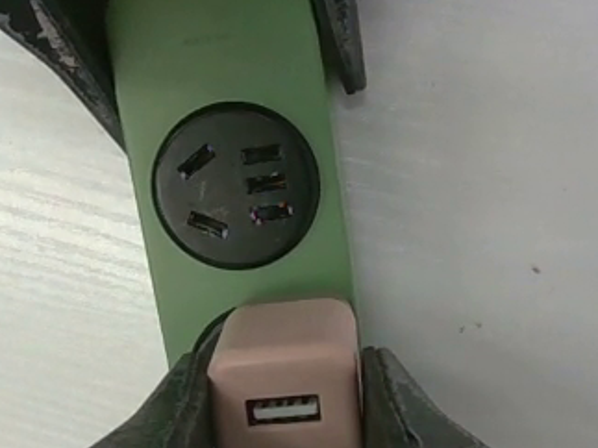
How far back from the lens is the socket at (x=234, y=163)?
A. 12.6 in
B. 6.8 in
B.

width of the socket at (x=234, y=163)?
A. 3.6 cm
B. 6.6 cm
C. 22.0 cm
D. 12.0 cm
A.

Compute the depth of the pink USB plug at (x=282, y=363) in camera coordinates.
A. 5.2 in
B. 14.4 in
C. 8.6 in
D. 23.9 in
A.

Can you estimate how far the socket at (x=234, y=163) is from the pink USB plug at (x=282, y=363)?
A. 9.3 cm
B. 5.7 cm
B.

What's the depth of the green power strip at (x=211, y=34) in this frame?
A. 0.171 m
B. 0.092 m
A.

